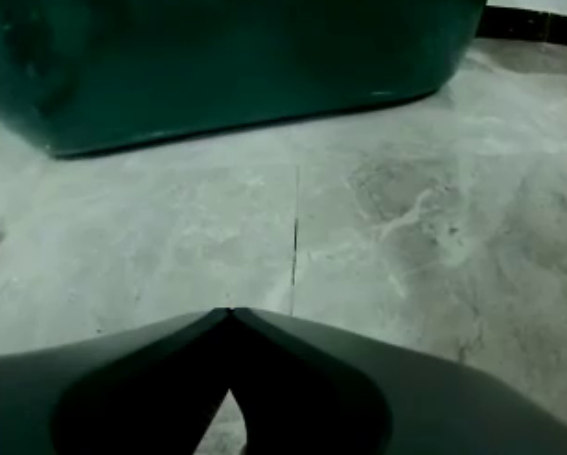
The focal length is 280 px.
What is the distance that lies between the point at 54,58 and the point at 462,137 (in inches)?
18.13

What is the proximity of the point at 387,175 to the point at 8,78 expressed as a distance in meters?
0.428

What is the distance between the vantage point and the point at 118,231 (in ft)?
0.777

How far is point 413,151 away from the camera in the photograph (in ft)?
0.918

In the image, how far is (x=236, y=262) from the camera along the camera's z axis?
209mm

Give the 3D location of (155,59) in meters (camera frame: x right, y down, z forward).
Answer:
(-0.126, -0.167, 0.228)

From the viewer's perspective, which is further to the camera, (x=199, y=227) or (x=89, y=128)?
(x=89, y=128)

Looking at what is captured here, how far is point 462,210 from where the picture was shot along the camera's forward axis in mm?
221

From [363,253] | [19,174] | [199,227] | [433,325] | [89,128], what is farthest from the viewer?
[19,174]

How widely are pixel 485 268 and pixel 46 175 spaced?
518 millimetres

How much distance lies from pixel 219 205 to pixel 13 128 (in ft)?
1.095

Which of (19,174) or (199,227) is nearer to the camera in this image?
(199,227)

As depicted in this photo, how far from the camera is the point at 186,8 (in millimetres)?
190

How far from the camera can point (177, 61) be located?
0.774 feet

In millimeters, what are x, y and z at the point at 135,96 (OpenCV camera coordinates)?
(-165, -145, 261)

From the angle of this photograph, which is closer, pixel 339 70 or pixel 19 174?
pixel 339 70

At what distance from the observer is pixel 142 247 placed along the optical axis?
0.222 meters

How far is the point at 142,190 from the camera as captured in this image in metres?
0.275

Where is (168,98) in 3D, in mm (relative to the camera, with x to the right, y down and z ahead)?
(-128, -144, 273)

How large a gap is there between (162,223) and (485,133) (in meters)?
0.370

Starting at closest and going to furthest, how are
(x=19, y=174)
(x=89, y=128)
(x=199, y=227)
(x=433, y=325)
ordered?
(x=433, y=325)
(x=199, y=227)
(x=89, y=128)
(x=19, y=174)

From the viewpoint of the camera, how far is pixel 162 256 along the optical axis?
21.5 cm

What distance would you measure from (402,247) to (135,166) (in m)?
0.303
